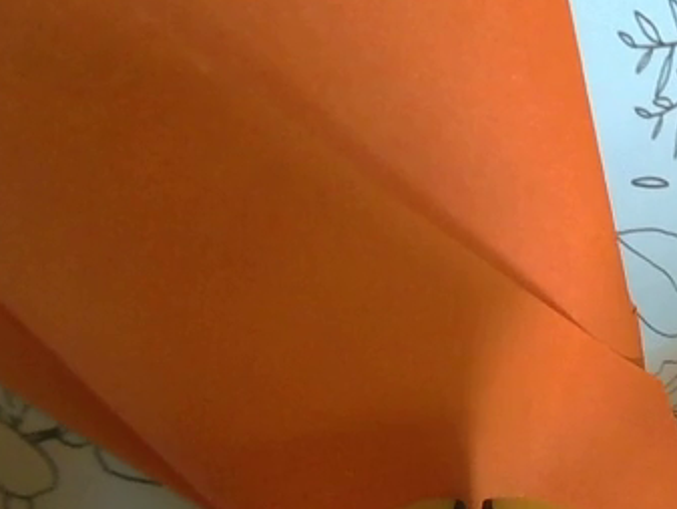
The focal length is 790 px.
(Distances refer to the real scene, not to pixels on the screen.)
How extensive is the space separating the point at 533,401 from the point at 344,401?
2.7 cm

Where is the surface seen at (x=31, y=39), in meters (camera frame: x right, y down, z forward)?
(-0.022, -0.016, 0.062)

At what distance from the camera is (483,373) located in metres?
0.089

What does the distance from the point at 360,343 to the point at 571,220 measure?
32mm

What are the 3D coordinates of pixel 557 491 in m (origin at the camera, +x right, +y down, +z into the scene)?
(0.029, 0.031, 0.101)

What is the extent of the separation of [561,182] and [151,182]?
48mm

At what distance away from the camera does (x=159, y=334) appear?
0.232 feet

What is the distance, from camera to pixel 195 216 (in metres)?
0.070

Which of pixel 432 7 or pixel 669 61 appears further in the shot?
pixel 669 61

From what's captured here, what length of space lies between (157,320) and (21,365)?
0.43 inches

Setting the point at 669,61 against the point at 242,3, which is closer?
the point at 242,3

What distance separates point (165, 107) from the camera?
6.7 centimetres

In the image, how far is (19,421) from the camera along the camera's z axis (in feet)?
0.225

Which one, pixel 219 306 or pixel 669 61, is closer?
pixel 219 306

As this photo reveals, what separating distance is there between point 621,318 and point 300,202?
53 millimetres

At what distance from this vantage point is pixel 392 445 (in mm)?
85

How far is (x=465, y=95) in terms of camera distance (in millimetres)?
82

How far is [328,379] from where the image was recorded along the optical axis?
0.261 feet

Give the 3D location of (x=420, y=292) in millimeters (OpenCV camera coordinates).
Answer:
(9, 4, 83)

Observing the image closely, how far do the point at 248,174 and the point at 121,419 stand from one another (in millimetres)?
24

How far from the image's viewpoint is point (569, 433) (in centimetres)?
9.9
